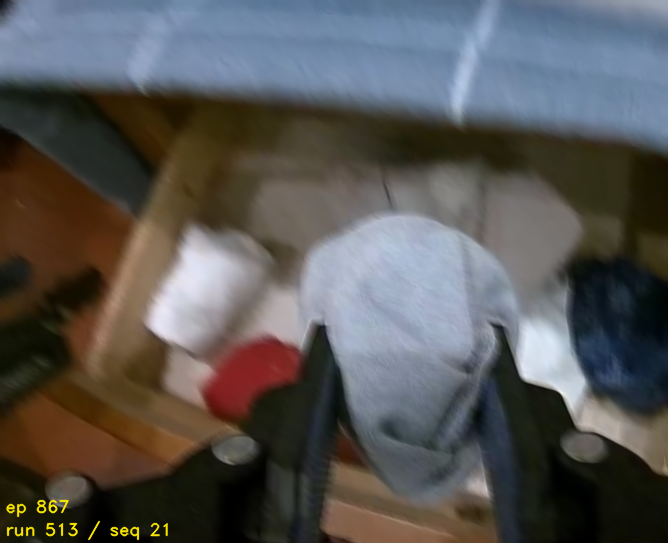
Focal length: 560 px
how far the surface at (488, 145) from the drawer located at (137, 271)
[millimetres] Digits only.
275
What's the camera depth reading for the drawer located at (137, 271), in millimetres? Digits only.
389
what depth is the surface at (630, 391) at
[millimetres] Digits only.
277
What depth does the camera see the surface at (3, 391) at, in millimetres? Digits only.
195
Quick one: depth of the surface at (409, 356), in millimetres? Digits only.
107
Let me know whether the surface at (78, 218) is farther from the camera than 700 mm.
Yes
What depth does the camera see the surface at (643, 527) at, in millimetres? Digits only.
61
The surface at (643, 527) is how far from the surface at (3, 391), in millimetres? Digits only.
220
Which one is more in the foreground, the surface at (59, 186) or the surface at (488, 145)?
surface at (488, 145)
